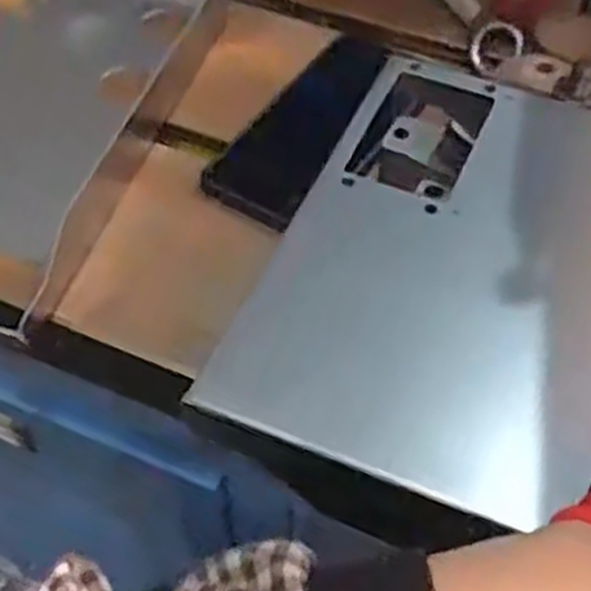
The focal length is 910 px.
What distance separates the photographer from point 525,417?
12.21 inches

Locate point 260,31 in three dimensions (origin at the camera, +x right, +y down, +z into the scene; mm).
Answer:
(-25, -188, 647)

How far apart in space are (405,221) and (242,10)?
13.56 inches

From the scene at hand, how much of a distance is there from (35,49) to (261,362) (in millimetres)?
435

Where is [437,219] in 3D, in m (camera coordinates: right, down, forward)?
(0.057, -0.031, 0.364)

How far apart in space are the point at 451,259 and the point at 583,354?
6.2 cm

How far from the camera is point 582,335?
33.0 centimetres

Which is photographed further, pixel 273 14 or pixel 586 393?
pixel 273 14

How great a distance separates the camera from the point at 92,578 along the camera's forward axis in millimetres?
274

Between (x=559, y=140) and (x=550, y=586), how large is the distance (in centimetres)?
21.8

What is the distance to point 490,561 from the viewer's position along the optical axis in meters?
0.25

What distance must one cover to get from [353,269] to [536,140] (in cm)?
10.9

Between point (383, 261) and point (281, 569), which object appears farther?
point (383, 261)

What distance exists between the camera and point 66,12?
67.3cm

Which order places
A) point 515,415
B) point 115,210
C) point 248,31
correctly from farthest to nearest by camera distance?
point 248,31, point 115,210, point 515,415

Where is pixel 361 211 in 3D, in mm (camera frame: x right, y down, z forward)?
(26, -34, 364)

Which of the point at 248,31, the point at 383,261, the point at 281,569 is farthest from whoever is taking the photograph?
the point at 248,31

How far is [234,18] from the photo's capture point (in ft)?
2.11

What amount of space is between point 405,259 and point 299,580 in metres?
0.15

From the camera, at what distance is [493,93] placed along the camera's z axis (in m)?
0.41

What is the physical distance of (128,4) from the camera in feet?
2.22

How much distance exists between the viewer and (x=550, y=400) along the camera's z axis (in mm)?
313
